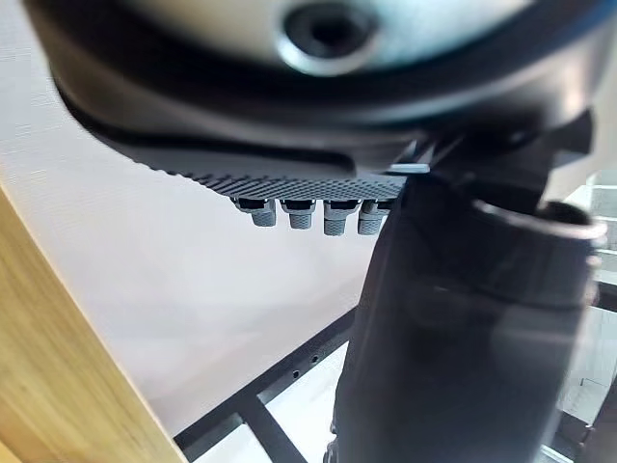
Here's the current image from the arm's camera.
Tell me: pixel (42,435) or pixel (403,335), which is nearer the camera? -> pixel (403,335)
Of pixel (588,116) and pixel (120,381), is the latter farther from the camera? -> yes
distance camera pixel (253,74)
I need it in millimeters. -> 41mm
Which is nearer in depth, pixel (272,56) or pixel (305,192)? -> pixel (272,56)
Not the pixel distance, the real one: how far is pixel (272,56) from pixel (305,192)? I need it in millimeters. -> 43mm
